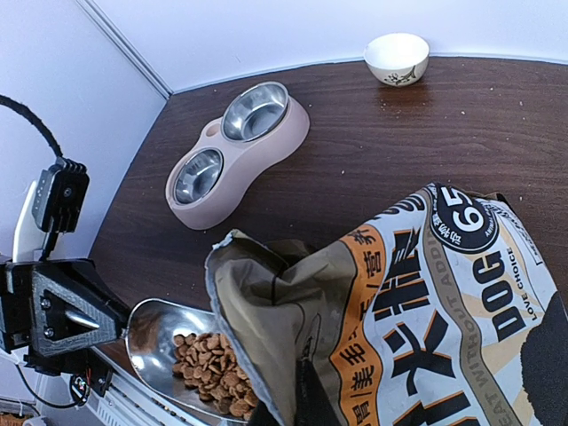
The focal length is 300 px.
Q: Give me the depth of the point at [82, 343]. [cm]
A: 15.2 centimeters from the camera.
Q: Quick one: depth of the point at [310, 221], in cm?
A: Roughly 43.4 centimeters.
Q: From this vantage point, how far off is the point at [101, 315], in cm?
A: Looks like 15.1 centimeters.
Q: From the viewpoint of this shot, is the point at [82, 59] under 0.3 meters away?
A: No.
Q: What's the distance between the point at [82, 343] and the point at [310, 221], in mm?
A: My estimate is 336 millimeters.
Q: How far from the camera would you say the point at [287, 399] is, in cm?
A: The point at [287, 399] sits about 6.6 centimeters away.
